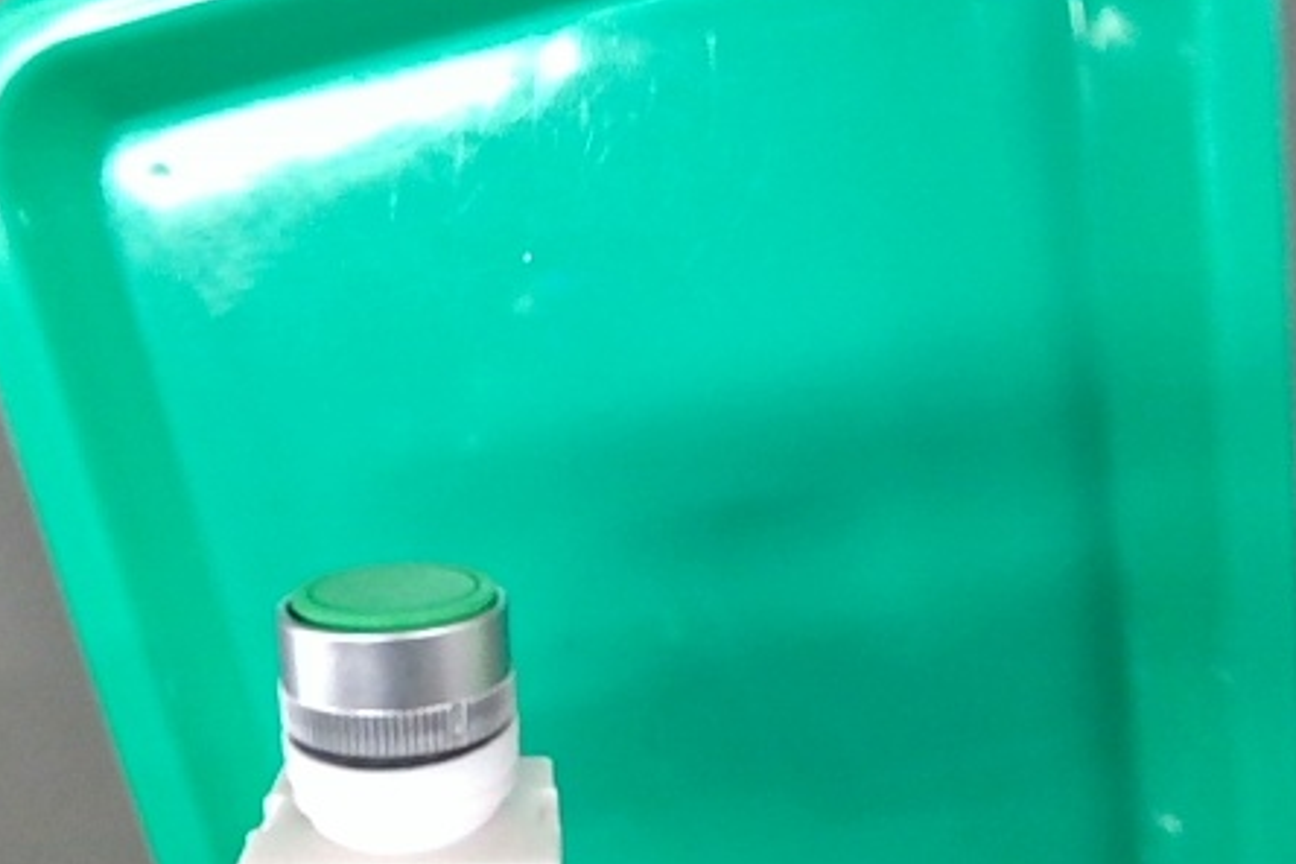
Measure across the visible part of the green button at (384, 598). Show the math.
Physical size ≈ 2.5 cm
Edges: (290, 608), (496, 588)
Apparent size = √((496 - 290)² + (608 - 588)²) = 207 px
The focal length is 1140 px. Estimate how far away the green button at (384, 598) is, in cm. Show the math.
Distance from the camera = focal length × physical size / apparent size = 1140 × 2.5 / 207 = 13.8 cm
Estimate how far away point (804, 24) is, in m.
0.237
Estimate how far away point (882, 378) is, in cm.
25.7
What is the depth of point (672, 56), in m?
0.240
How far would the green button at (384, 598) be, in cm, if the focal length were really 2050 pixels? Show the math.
Distance from the camera = focal length × physical size / apparent size = 2050 × 2.5 / 207 = 24.8 cm
